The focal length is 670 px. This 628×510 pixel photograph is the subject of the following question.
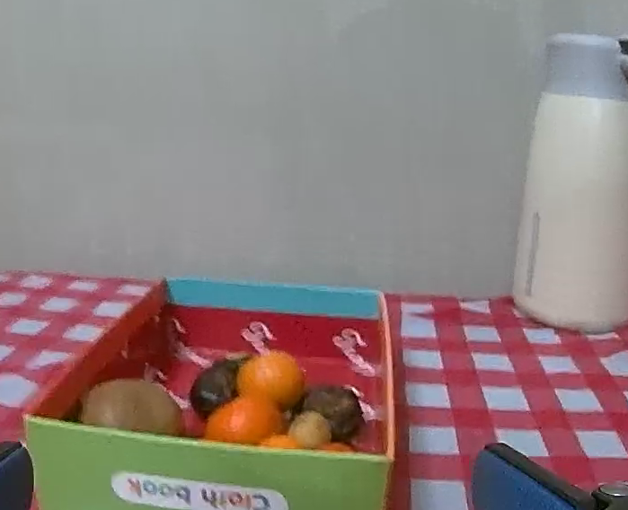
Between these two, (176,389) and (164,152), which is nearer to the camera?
(176,389)

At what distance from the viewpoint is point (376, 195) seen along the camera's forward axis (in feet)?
2.32

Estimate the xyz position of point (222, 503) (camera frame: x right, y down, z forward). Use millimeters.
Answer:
(-38, 107, 275)

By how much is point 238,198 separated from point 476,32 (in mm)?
310

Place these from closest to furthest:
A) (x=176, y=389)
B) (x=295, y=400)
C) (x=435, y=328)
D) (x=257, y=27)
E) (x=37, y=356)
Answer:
(x=295, y=400) < (x=176, y=389) < (x=37, y=356) < (x=435, y=328) < (x=257, y=27)

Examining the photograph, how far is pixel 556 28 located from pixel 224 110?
1.202ft

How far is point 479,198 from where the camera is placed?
69.8cm

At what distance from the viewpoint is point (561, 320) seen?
580 mm

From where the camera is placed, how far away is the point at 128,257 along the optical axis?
0.75m

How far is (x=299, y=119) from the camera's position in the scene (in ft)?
2.29

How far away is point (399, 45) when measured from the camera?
67.1 cm

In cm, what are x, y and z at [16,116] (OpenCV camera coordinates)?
(-34.4, -16.6, 72.1)

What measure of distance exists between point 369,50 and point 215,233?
258 mm

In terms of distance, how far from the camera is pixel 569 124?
553 mm

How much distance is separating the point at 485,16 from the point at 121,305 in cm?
46.8

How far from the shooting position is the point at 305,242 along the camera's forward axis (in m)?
0.73

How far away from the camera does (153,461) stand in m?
0.27

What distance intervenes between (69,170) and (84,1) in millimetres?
195

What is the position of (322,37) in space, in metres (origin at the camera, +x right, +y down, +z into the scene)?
(0.012, -0.226, 0.676)

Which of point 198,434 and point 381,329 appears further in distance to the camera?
point 381,329

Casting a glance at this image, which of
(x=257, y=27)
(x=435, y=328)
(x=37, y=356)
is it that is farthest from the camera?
(x=257, y=27)

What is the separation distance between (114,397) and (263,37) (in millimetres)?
465
